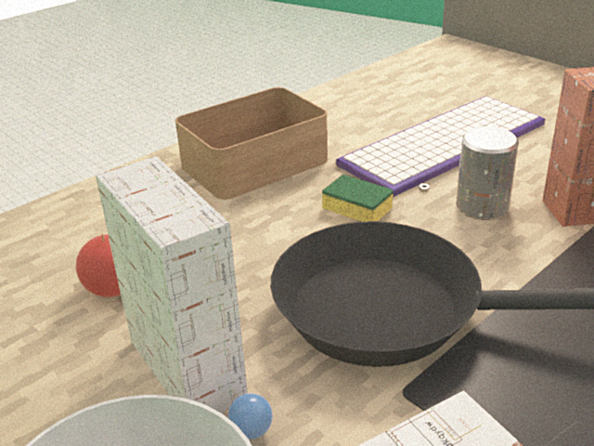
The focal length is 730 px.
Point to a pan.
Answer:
[390, 292]

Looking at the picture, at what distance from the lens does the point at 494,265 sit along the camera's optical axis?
924mm

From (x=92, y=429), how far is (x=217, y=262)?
173 mm

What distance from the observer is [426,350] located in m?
0.765

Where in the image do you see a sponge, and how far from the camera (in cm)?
(357,199), 100.9 cm

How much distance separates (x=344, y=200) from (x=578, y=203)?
0.311 m

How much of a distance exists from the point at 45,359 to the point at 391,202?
0.502m

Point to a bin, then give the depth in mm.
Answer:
(255, 154), 1073 mm

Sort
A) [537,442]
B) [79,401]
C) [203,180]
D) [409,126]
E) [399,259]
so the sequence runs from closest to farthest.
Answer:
[537,442] → [79,401] → [399,259] → [203,180] → [409,126]

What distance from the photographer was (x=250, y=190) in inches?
43.18

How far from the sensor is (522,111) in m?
1.258

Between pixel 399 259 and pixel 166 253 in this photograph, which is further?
pixel 399 259

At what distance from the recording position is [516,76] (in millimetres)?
1428

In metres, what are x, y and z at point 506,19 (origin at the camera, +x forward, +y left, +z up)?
(1.519, -0.435, 0.423)

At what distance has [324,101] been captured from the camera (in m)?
1.363

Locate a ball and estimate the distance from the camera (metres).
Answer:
(251, 414), 0.683 metres

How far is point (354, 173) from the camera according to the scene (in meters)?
1.122

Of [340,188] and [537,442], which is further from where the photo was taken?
[340,188]

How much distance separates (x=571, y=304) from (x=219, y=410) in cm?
38.5

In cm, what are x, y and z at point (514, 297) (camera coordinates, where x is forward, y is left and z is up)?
(79.3, -23.6, -8.1)

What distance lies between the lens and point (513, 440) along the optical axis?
67.3 centimetres
